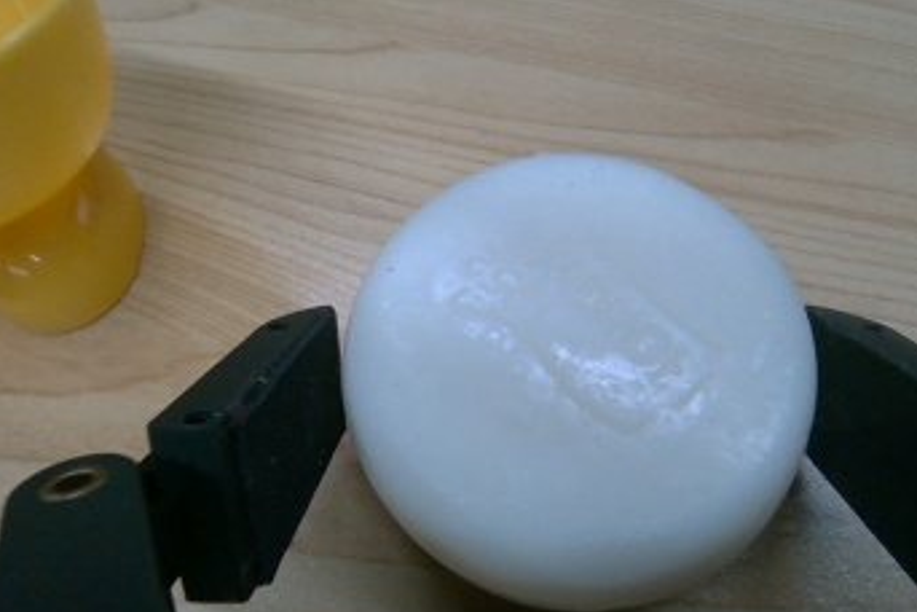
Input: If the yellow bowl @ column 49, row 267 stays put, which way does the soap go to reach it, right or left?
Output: left
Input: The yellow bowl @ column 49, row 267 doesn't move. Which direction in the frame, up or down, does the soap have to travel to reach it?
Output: up
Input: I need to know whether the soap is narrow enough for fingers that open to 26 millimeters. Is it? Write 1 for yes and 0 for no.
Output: 0
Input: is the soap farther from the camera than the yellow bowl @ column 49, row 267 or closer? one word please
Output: closer
